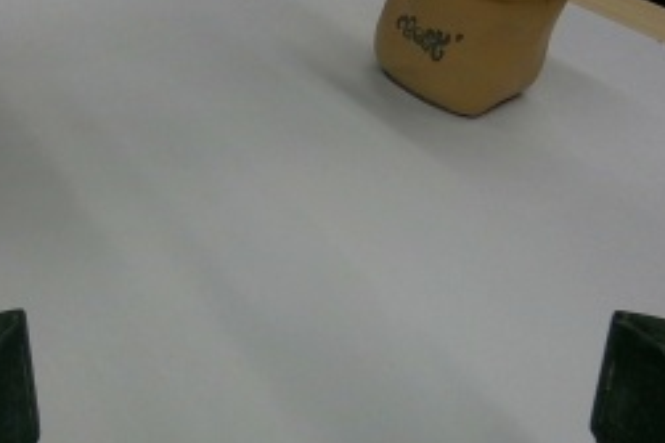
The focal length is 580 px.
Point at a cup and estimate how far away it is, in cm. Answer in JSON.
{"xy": [464, 43], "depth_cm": 26.0}
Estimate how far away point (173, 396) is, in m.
0.181
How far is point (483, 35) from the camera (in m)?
0.255
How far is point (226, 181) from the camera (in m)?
0.251
